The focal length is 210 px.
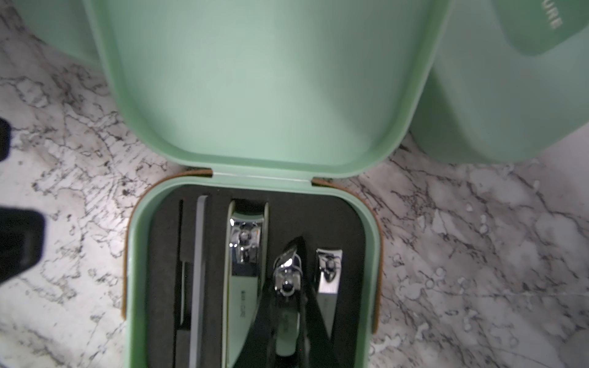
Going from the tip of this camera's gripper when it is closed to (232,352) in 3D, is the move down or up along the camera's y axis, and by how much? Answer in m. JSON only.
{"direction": "down", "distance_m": 0.025}

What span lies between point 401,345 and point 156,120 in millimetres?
158

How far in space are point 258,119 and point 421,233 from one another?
4.09 inches

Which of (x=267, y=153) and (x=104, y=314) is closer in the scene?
(x=267, y=153)

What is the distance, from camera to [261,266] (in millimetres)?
94

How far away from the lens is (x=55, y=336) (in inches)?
4.15

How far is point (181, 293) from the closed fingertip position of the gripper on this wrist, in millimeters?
50

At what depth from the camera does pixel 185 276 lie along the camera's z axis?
0.095 meters

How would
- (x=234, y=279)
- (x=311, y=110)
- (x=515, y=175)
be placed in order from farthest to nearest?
(x=515, y=175)
(x=234, y=279)
(x=311, y=110)

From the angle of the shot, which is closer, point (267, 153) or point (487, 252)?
point (267, 153)

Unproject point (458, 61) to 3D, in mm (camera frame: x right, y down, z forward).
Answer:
(69, -44, 83)

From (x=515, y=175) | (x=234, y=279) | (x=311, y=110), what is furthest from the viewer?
(x=515, y=175)

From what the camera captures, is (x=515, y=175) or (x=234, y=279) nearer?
(x=234, y=279)

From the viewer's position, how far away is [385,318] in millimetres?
114

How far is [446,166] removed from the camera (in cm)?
11.1

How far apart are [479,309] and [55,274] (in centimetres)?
22.7

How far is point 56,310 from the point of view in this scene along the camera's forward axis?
10.5 cm

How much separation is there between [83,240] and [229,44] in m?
0.117

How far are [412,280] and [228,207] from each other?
0.347ft

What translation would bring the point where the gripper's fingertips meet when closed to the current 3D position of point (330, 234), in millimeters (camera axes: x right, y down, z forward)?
(20, -26, 2)

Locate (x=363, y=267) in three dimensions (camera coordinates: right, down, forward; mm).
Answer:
(36, 40, 99)

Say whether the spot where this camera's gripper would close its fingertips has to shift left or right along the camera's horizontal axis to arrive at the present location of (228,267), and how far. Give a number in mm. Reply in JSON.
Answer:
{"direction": "left", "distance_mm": 27}

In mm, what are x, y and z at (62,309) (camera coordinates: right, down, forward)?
(-115, 62, 105)

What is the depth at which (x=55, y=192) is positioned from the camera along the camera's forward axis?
0.337 ft

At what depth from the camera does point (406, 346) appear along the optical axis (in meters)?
0.115

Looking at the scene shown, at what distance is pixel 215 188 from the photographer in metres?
0.093

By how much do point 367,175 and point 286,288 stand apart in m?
0.065
